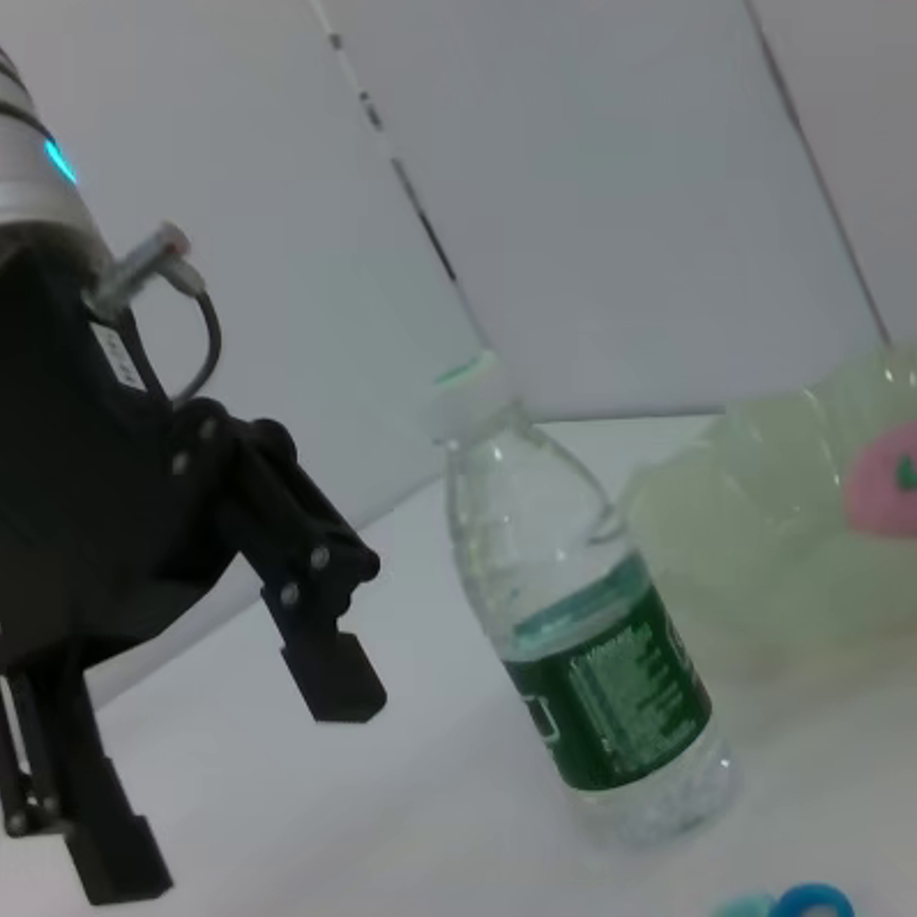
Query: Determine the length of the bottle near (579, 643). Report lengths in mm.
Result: Approx. 174mm
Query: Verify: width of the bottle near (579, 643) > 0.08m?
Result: No
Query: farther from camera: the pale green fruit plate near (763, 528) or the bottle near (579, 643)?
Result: The pale green fruit plate
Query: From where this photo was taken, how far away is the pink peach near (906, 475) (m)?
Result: Approx. 0.567m
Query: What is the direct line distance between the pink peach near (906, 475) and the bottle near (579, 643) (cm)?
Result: Approx. 17.8cm
